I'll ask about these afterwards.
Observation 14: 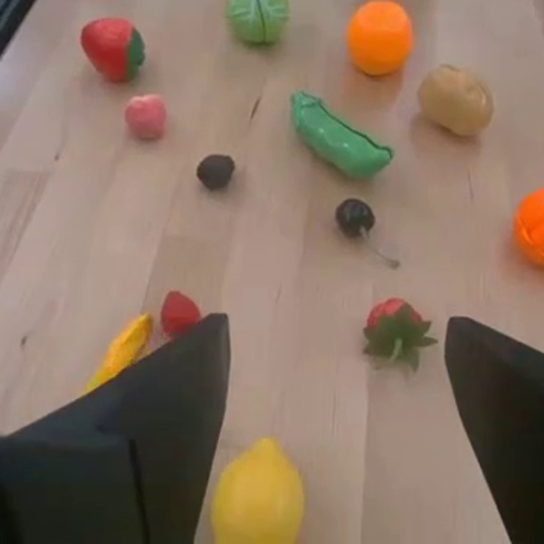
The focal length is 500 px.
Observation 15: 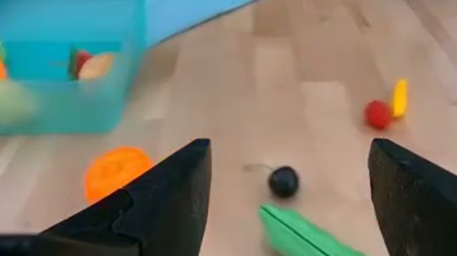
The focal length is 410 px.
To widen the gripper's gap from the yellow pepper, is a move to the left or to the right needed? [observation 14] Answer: right
